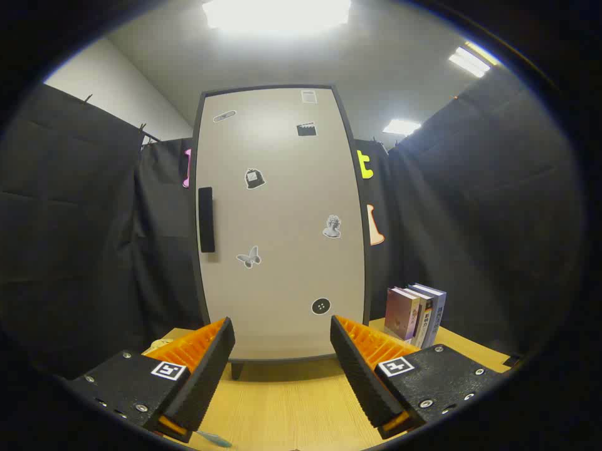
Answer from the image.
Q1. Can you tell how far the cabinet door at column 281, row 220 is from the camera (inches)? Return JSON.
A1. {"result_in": 14.7}

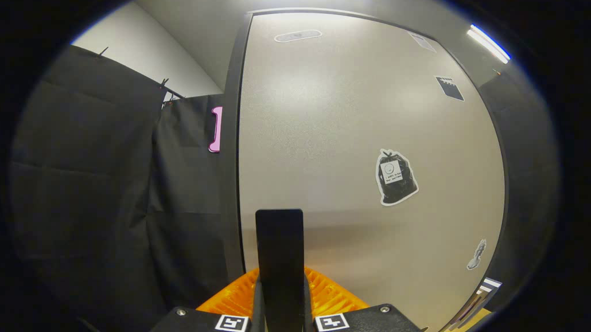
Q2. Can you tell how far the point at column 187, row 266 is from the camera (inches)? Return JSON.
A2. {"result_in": 23.3}

